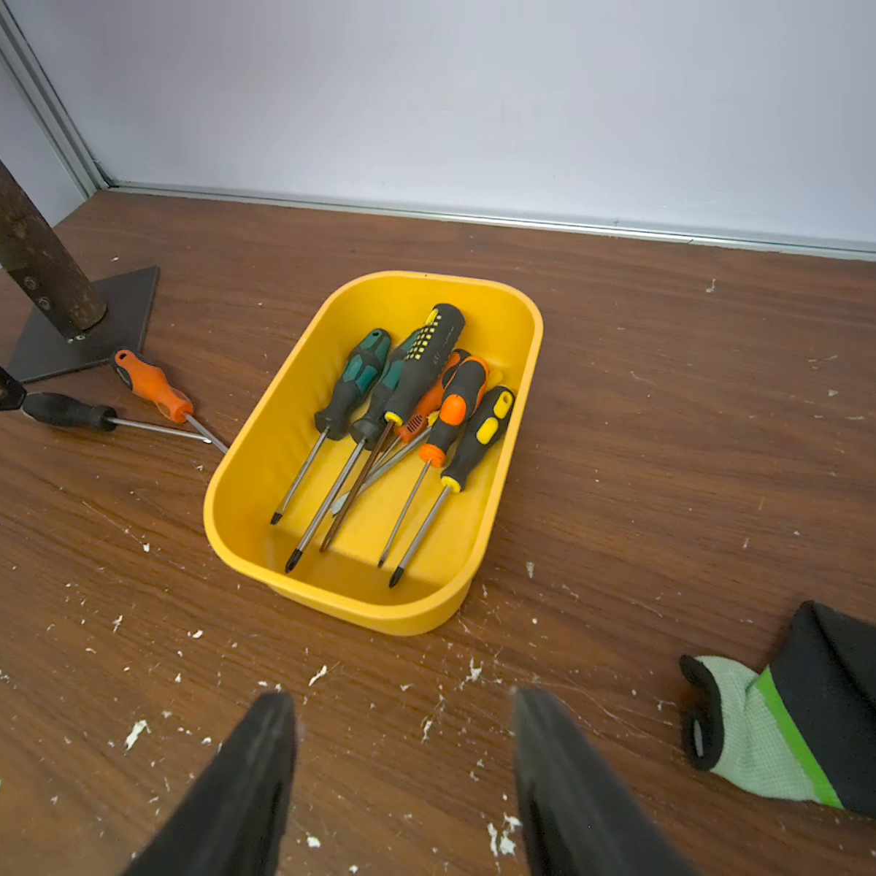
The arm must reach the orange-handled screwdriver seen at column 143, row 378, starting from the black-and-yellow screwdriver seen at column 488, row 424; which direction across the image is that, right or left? left
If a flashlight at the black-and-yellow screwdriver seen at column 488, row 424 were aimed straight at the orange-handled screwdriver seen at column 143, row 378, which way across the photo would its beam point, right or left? left
